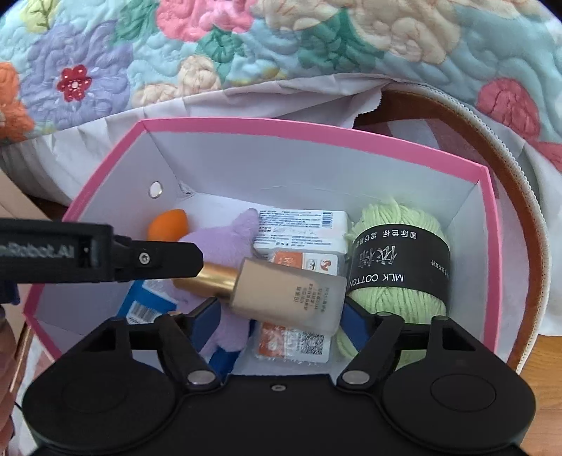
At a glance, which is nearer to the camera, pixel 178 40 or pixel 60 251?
pixel 60 251

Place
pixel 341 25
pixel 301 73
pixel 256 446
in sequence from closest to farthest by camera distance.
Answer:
1. pixel 256 446
2. pixel 341 25
3. pixel 301 73

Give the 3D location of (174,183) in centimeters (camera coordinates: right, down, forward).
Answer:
(-11.6, -6.6, 26.6)

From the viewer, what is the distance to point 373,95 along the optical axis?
174 millimetres

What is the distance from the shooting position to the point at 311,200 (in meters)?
0.22

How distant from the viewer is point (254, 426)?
0.140ft

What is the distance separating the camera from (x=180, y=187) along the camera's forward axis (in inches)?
10.84

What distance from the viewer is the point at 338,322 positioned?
13.8 centimetres

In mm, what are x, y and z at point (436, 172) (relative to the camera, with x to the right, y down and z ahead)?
(97, -44, 137)

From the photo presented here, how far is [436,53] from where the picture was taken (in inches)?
3.74

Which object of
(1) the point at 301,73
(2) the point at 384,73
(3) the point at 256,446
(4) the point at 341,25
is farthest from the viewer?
(1) the point at 301,73

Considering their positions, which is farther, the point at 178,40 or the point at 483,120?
the point at 178,40

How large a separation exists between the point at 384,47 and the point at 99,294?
29.2cm

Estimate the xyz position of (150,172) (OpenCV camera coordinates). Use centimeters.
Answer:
(-12.8, -7.0, 23.0)

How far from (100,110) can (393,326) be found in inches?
12.60

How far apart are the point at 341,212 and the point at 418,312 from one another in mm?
115

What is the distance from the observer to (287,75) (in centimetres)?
17.3

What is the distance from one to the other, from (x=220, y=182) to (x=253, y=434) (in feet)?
0.77

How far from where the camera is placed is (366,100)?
180mm

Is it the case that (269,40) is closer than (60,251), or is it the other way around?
(60,251)

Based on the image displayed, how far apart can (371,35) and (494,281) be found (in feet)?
0.48

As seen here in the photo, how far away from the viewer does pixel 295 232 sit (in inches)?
8.36

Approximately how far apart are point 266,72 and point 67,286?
0.783 ft
